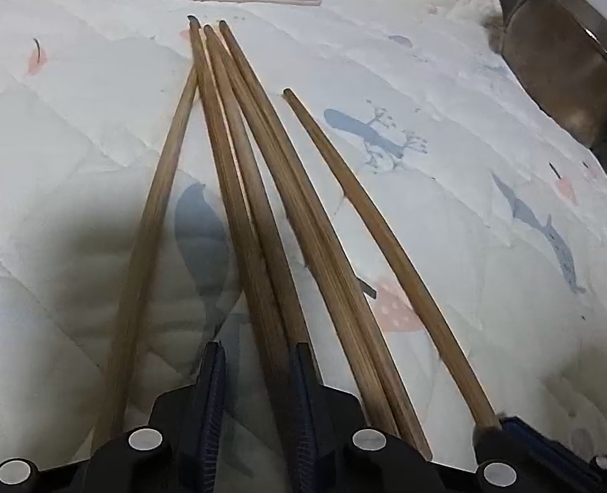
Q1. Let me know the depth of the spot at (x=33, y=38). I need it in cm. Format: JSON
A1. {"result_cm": 17.5}

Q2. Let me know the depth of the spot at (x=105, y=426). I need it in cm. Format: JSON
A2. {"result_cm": 10.2}

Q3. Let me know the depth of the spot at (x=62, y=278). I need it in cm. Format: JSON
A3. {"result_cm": 12.2}

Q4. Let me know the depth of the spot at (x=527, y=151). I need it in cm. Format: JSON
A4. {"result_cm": 28.9}

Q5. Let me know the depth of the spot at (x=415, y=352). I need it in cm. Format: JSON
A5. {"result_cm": 15.6}

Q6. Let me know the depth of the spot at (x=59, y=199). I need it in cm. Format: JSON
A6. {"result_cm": 13.6}

